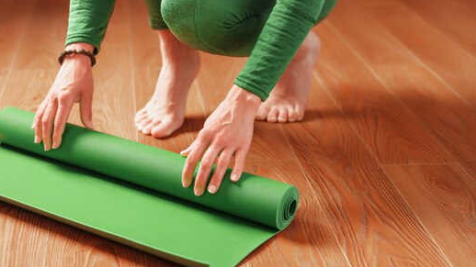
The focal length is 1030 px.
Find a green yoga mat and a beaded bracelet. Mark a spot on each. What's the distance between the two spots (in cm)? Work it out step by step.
Green yoga mat: pixel (125, 193), depth ≈ 180.5 cm
Beaded bracelet: pixel (77, 52), depth ≈ 189.8 cm
Difference across the image ≈ 27.4 cm
Depth difference = 189.8 - 180.5 = 9.3 cm
Distance = √(difference across the image² + depth difference²) = √(27.4² + 9.3²) = 28.9 cm
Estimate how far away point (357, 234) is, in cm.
174.1
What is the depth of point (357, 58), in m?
2.575
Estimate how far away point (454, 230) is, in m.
1.753
